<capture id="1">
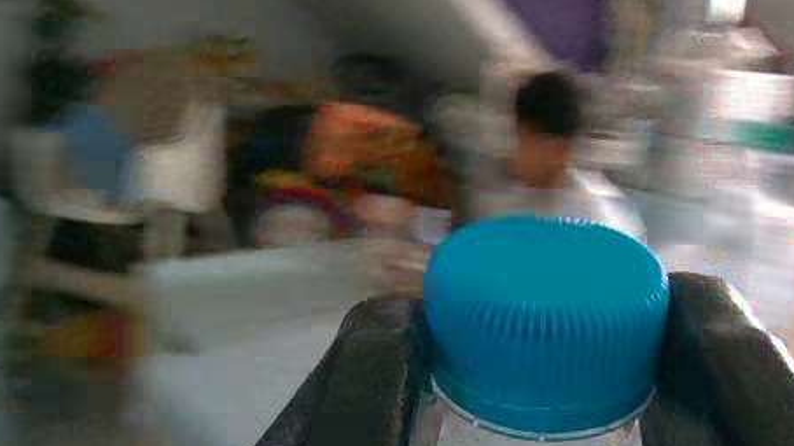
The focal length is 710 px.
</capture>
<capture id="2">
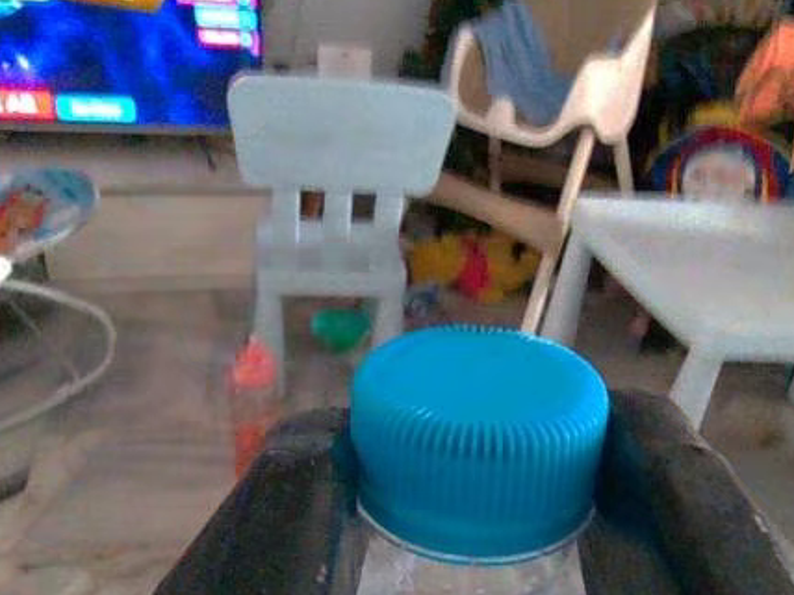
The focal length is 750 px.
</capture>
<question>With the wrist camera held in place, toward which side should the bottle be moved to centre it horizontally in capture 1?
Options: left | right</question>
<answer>left</answer>
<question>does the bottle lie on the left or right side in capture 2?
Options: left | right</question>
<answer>left</answer>
